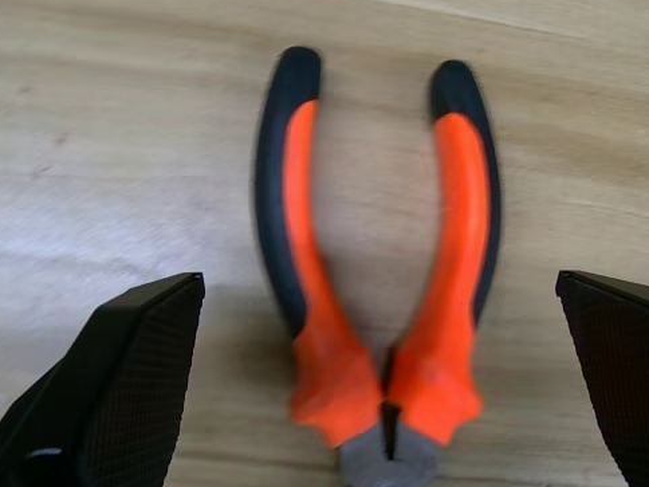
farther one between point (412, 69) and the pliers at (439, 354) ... Point (412, 69)
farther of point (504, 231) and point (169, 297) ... Point (504, 231)
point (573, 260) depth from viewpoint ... 15.9 cm
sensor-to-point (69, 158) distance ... 14.0 cm
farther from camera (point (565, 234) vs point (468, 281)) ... Point (565, 234)
